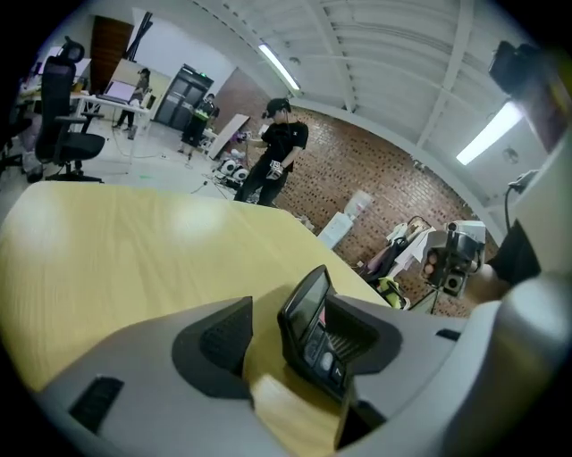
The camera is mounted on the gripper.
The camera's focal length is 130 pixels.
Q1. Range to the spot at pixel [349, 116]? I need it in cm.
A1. 214.2 cm.

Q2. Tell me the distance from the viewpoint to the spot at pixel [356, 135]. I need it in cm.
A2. 212.7 cm.

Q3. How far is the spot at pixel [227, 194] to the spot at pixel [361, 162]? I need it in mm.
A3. 2459 mm.

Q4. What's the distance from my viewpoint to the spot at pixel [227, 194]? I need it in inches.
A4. 87.1 in.

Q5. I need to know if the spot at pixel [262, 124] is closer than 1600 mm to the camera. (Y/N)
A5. N.

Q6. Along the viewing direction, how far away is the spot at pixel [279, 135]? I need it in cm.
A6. 127.7 cm.

